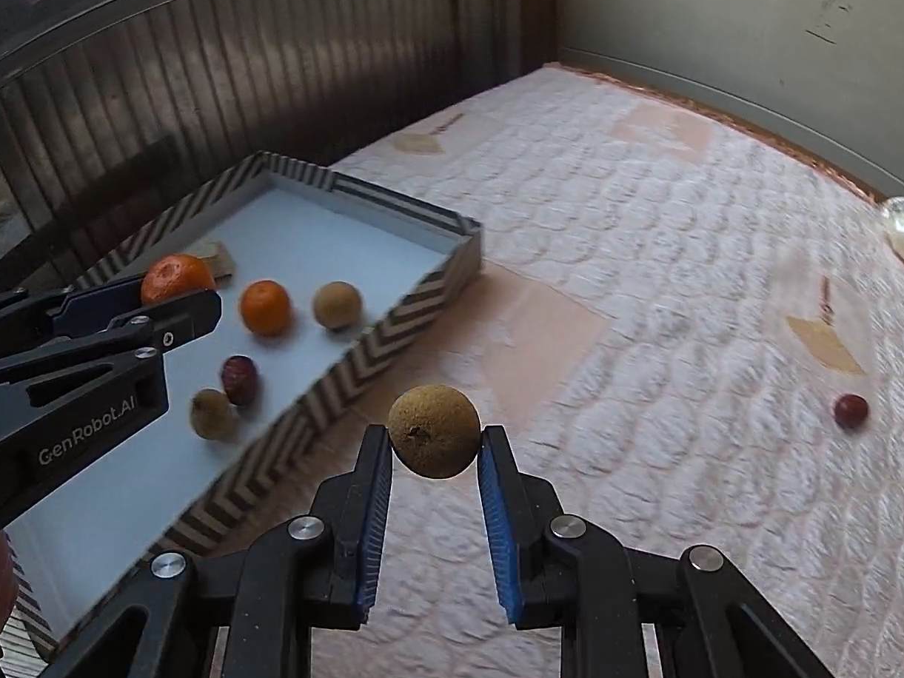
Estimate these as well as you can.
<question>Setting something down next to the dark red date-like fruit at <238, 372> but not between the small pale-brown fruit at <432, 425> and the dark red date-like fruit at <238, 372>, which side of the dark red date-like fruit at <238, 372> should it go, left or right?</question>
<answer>left</answer>
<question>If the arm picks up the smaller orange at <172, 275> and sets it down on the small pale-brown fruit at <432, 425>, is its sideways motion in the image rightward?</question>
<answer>yes</answer>
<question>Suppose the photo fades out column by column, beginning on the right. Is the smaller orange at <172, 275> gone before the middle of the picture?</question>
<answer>no</answer>
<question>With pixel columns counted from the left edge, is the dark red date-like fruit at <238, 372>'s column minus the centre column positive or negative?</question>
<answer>negative</answer>
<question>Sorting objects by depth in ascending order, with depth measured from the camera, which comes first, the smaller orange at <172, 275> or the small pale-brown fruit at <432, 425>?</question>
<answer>the small pale-brown fruit</answer>
